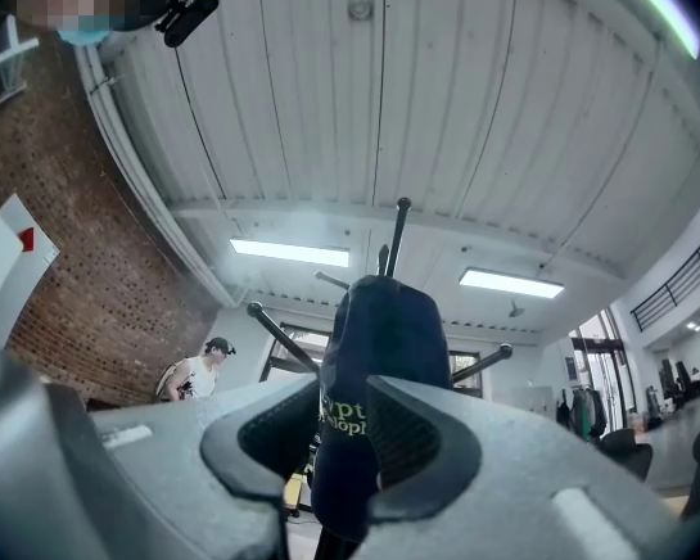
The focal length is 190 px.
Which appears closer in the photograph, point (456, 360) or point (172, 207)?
point (172, 207)

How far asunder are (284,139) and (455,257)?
6.189ft

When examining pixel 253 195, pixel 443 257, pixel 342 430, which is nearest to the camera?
pixel 342 430

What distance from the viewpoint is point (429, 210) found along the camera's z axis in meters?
1.526

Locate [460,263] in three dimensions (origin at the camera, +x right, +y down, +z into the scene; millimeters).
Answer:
(1170, -171, 1913)

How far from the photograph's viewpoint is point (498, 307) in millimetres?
2380

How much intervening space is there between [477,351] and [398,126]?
3.393 m

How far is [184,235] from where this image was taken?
182.2cm

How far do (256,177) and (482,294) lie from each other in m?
2.864

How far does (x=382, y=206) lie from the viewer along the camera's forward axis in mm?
1593

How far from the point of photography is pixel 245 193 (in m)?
1.686

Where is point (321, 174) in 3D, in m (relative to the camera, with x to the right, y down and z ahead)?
(-0.224, -0.857, 1.450)

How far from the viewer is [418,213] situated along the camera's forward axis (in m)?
1.536

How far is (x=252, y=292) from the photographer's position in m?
3.270

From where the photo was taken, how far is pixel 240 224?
200.5 centimetres

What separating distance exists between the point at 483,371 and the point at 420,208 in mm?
2853

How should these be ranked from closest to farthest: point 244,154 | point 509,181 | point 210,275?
point 509,181
point 244,154
point 210,275

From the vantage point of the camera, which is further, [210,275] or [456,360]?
[456,360]

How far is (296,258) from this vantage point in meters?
1.761

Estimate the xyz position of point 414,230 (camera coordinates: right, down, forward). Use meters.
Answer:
(0.510, -0.392, 1.486)

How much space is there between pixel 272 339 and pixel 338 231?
2.123 meters

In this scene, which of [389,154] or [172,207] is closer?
[389,154]

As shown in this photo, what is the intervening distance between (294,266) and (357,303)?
242.5cm
